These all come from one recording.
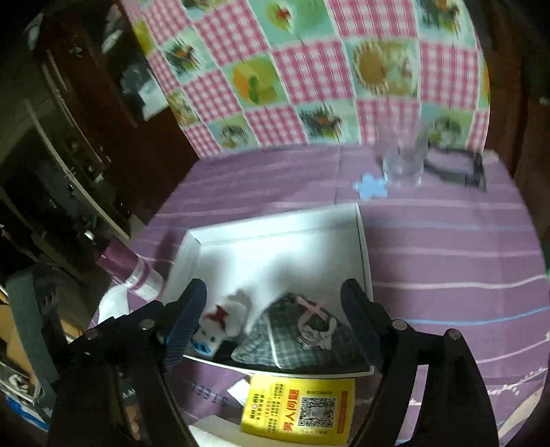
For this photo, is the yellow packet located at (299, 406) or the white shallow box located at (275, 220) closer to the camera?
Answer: The yellow packet.
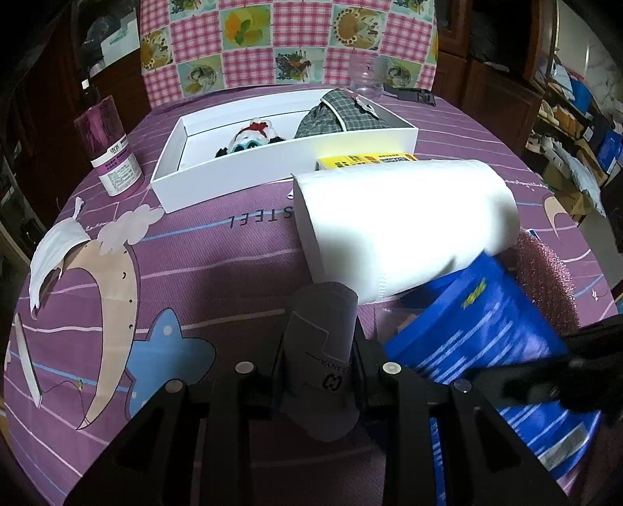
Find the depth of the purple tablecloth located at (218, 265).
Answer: 157 millimetres.
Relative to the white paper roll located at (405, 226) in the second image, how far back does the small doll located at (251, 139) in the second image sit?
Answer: 89 millimetres.
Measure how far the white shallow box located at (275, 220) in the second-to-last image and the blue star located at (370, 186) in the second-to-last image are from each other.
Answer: 165 millimetres.
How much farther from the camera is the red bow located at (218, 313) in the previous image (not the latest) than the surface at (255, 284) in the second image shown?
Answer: 70 millimetres.
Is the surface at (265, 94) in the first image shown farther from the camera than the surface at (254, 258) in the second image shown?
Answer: Yes.
